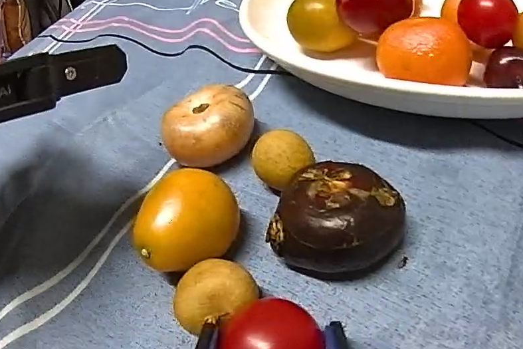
Give me the depth of the dark brown fruit at (336, 221).
12.9 centimetres
Would the dark brown fruit at (336, 221) go between two walls 7.9 centimetres apart?
Yep
Work out which of the white plate at (351, 74) and the tan round fruit at (214, 290) is closer to the camera.
The tan round fruit
